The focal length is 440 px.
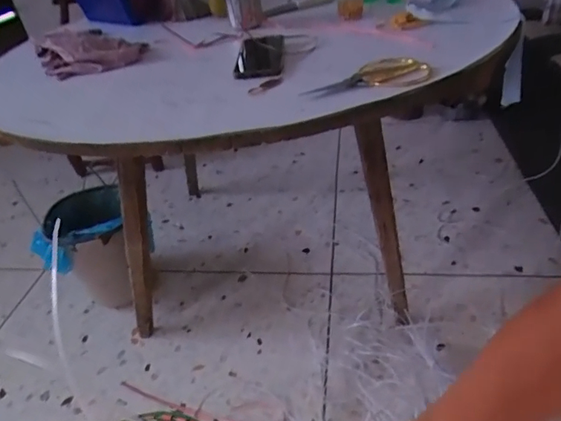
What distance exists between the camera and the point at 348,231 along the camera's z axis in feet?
4.316

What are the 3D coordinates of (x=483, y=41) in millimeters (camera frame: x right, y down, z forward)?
(373, -311, 807)

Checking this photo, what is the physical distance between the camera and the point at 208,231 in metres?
1.414

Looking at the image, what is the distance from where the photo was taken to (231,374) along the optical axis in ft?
3.210

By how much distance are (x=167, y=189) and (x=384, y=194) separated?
0.985m

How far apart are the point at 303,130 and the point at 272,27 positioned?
1.586 feet

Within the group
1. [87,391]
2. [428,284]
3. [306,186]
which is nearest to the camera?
[87,391]

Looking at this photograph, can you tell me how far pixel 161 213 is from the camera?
154.0 centimetres

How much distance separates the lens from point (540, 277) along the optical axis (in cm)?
108.5

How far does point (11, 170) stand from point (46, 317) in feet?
3.112

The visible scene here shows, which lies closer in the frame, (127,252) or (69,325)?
(127,252)

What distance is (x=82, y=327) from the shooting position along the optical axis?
1.197m

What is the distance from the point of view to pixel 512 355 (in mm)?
306

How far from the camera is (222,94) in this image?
26.36 inches

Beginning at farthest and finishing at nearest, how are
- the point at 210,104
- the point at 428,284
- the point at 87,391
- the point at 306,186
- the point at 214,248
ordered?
the point at 306,186 → the point at 214,248 → the point at 428,284 → the point at 87,391 → the point at 210,104

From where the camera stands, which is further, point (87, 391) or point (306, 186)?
point (306, 186)

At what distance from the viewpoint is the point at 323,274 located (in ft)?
3.937

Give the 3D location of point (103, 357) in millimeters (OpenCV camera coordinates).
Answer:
(-430, 356, 1061)

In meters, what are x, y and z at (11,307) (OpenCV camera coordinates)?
(-0.760, 0.274, 1.237)

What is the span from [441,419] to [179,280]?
3.369 feet

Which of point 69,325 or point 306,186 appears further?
point 306,186

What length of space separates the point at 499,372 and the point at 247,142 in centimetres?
36.2

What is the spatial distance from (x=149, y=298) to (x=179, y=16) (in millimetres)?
699
